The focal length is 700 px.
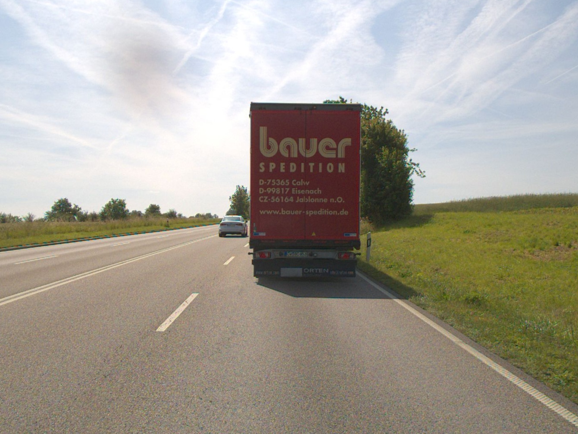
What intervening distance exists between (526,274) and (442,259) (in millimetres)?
5554

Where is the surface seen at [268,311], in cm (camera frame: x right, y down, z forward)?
(-32, 141, 1093)

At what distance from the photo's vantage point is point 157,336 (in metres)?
8.78

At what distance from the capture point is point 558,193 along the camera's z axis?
203 feet

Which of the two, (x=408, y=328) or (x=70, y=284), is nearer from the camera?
(x=408, y=328)

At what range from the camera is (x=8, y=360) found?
725cm

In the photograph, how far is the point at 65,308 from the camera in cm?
1101

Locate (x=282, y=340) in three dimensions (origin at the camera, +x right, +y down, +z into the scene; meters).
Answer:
(-0.08, 1.44, 8.58)

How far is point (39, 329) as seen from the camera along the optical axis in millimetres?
9085

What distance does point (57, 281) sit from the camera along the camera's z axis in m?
15.4

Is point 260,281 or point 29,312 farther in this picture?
point 260,281

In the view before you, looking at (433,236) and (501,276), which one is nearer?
(501,276)

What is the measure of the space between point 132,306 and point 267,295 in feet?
9.44

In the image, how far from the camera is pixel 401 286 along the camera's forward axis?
1525 cm

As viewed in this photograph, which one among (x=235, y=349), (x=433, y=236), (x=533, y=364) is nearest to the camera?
(x=533, y=364)

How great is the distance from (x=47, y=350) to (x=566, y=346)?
5986 mm

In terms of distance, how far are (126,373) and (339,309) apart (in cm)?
527

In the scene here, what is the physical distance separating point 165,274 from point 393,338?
386 inches

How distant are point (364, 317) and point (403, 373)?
372cm

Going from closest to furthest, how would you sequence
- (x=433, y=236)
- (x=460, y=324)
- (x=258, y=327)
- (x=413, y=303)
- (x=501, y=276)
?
(x=258, y=327), (x=460, y=324), (x=413, y=303), (x=501, y=276), (x=433, y=236)

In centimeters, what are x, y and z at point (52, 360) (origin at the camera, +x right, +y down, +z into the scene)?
(-245, 141, 716)

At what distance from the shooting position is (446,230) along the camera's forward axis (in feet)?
123

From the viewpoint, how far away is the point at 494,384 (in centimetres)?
648
